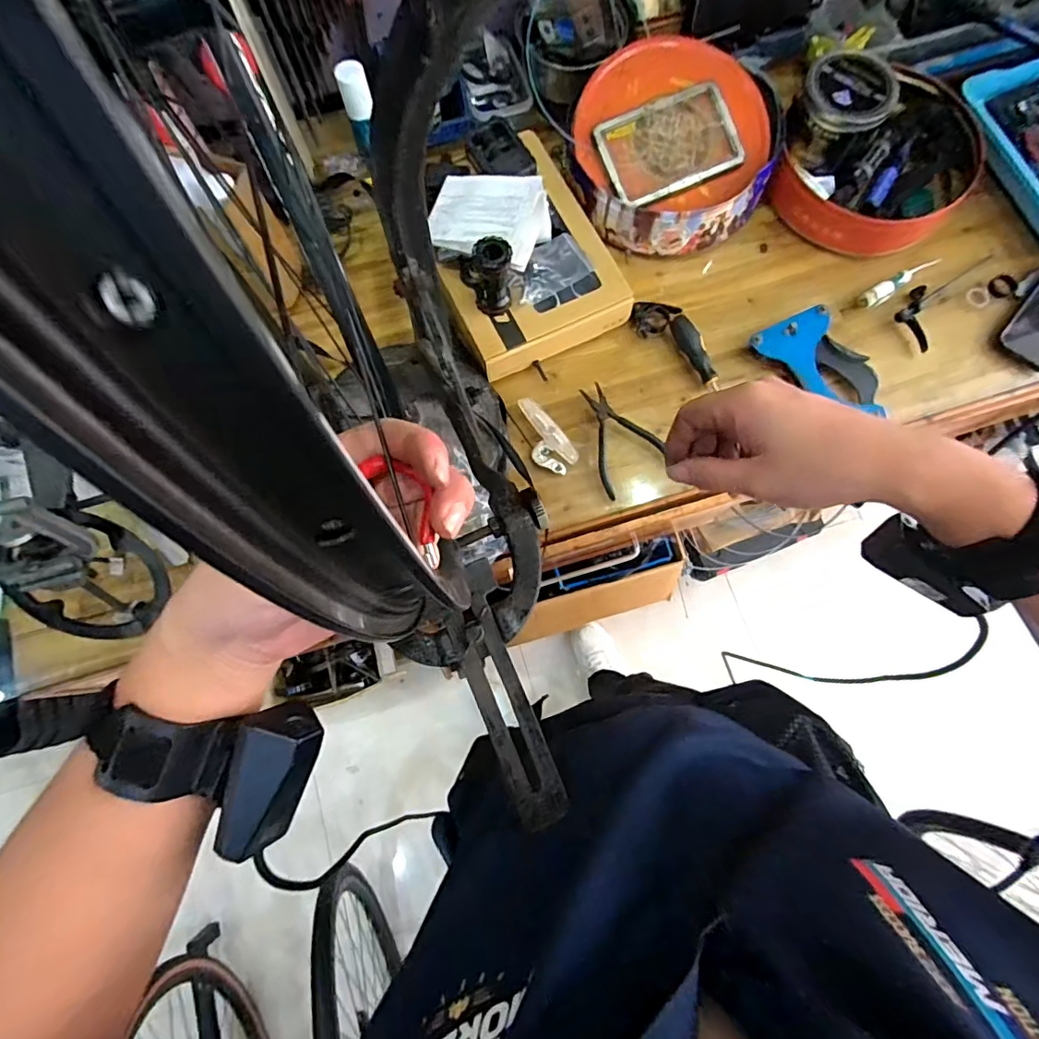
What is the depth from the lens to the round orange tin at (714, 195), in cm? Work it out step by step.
Edge pixels: (672, 36), (672, 257)
Real size across the view: about 31.2 cm
Size in the image = 257 - 36 = 221 px
Focal length: about 530 px
Distance from the camera = focal length * real size / size in the image = 530 * 31.2 / 221 = 74.8 cm
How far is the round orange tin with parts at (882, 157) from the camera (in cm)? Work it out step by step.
Edge pixels: (787, 112), (975, 186)
Real size across the view: about 28.2 cm
Size in the image = sqrt((975 - 787)^2 + (186 - 112)^2) = 202 px
Distance from the camera = focal length * real size / size in the image = 530 * 28.2 / 202 = 74.0 cm
